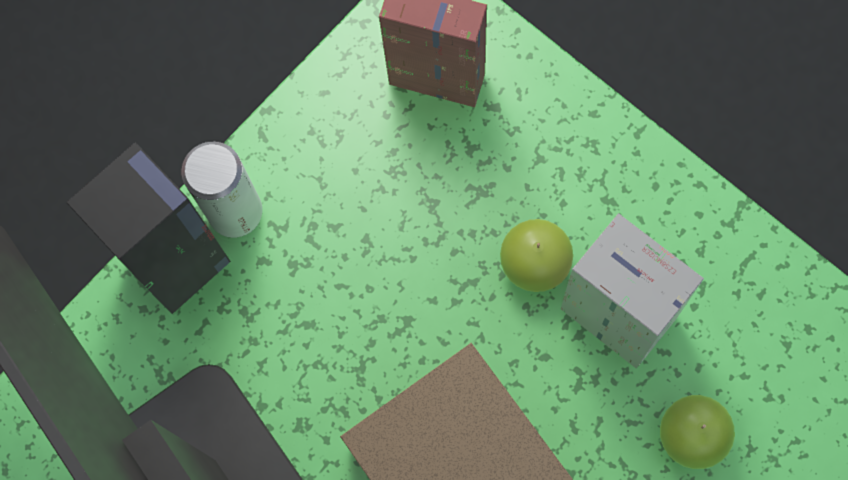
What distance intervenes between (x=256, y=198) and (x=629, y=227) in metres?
0.354

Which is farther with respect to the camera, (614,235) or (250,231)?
(250,231)

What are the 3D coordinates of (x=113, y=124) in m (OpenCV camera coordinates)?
(-0.519, -0.193, 2.371)

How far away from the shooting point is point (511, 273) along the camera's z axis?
128.9cm

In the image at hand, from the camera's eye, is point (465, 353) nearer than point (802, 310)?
Yes

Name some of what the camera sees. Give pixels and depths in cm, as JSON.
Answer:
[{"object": "box", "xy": [150, 227], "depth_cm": 113.7}]

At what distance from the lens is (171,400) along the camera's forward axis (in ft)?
4.275

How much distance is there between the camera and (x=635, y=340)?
1.221 meters

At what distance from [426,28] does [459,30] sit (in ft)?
0.094

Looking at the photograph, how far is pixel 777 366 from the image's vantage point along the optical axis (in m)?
1.304

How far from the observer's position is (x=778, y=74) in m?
2.357

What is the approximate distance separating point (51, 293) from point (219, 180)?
116.3 centimetres

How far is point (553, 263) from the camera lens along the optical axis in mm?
1277

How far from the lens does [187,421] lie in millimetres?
1298

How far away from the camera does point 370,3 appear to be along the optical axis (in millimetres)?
1410

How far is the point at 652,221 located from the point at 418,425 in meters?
0.314

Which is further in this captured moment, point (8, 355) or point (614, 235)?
point (614, 235)

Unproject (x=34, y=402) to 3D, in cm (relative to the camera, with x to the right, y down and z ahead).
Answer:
(-22.8, 9.5, 82.9)
